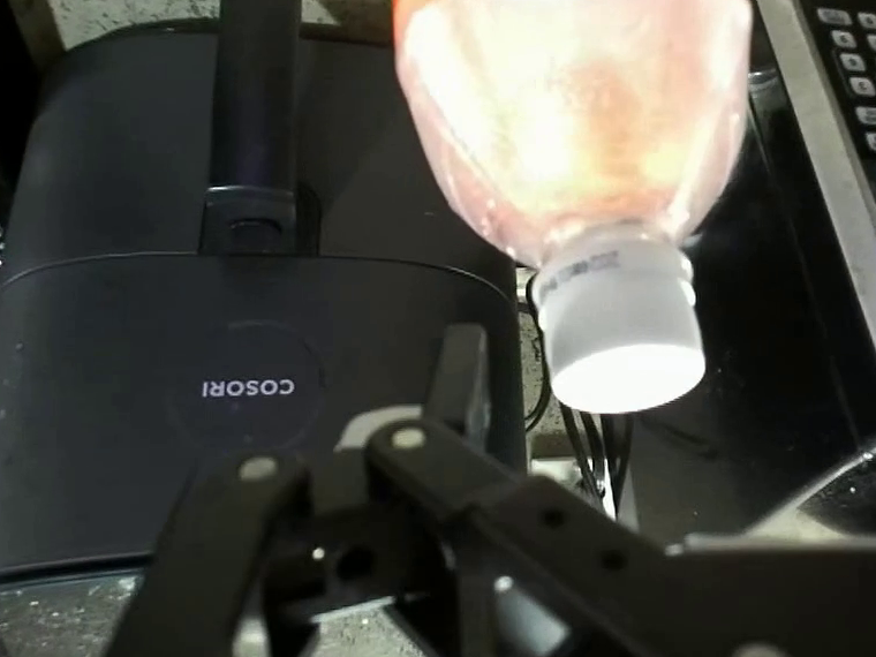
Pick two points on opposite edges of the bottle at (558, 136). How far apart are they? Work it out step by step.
Actual size ≈ 7.4 cm
Edges: (418, 136), (744, 136)
Size in pixels = 744 − 418 = 326 px
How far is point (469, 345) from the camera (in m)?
0.148
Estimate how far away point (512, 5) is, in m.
0.168
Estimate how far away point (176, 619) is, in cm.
8.3
